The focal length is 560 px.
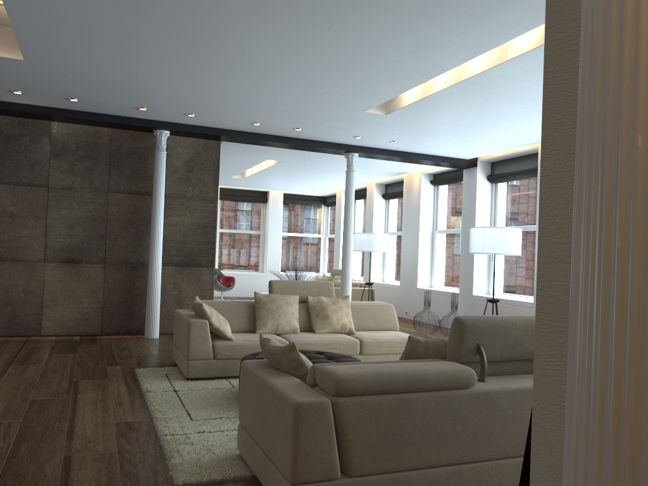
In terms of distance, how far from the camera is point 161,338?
783cm

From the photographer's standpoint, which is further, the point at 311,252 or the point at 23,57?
the point at 311,252

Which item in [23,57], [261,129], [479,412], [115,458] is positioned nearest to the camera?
[479,412]

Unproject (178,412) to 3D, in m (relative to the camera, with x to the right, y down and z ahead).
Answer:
(-1.10, 1.28, 4.23)

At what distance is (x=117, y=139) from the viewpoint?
7881 millimetres

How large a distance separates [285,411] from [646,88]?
2.13 m

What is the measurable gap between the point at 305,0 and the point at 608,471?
12.0 ft

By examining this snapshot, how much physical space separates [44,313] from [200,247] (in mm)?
2248

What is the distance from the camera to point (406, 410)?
8.93 feet

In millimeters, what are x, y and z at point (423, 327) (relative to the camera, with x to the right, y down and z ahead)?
(1821, 1554, 10320)

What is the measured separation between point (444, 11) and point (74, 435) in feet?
12.5

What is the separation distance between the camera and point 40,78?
5.94 metres

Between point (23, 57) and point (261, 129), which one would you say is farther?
point (261, 129)

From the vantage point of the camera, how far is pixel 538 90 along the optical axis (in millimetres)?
5644

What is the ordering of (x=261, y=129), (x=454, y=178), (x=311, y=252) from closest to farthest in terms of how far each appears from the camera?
1. (x=261, y=129)
2. (x=454, y=178)
3. (x=311, y=252)

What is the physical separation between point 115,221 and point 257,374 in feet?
18.2

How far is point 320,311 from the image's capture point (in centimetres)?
625

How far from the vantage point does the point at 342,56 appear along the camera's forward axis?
4.91 meters

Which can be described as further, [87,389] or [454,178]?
[454,178]

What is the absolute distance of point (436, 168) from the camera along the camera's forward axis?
1089 centimetres

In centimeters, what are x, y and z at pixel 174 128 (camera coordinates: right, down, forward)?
(-206, -158, 776)

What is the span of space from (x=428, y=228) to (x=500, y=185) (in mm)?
2081

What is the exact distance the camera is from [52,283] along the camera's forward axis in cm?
756
